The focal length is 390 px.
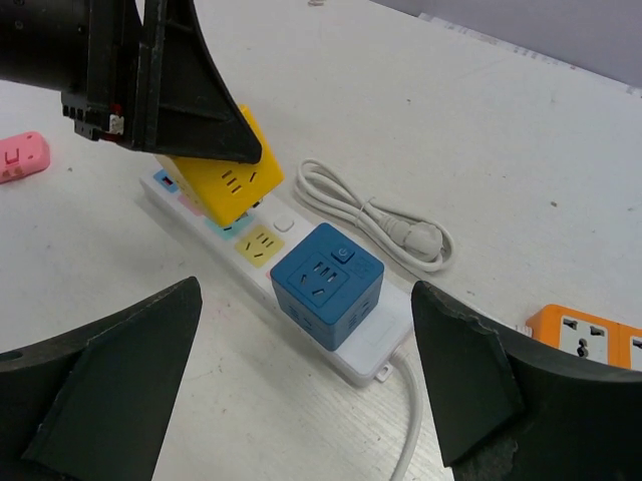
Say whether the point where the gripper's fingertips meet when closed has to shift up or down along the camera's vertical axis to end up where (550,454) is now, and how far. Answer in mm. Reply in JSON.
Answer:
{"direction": "down", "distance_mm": 18}

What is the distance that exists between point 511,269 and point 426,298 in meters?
0.269

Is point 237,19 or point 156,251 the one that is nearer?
point 156,251

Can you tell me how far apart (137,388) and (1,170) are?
0.468m

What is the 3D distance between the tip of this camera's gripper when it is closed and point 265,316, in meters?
0.207

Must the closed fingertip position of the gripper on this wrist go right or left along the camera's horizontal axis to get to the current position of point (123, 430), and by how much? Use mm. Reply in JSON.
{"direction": "left", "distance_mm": 41}

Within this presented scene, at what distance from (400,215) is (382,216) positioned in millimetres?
19

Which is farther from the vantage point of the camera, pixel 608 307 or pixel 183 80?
pixel 608 307

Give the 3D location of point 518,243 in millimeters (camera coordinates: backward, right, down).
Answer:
(-375, 189, -3)

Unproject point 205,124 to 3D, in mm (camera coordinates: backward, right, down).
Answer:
(-220, -65, -68)

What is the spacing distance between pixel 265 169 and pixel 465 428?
8.28 inches

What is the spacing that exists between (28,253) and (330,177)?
314mm

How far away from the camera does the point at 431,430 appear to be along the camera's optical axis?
0.294 metres

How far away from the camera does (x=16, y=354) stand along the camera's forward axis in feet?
0.257

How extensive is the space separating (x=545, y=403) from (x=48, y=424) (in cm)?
8.4

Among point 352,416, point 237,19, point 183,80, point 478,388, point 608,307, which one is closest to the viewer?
point 478,388

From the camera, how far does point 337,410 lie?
30.4 cm

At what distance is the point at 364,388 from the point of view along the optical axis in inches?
12.32

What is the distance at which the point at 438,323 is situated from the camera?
11.7 cm

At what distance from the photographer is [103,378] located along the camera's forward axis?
8.5 cm

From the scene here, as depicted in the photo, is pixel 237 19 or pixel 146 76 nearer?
pixel 146 76

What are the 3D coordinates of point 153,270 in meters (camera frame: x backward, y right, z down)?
(-0.376, -0.161, 0.023)

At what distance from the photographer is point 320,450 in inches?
11.43

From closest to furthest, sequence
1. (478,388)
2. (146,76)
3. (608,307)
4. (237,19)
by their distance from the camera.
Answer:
(478,388) < (146,76) < (608,307) < (237,19)

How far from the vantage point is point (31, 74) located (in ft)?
0.602

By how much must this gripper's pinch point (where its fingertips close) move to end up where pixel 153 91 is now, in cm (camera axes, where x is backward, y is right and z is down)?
(-3.5, -7.3, -9.0)

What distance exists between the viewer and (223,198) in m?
0.256
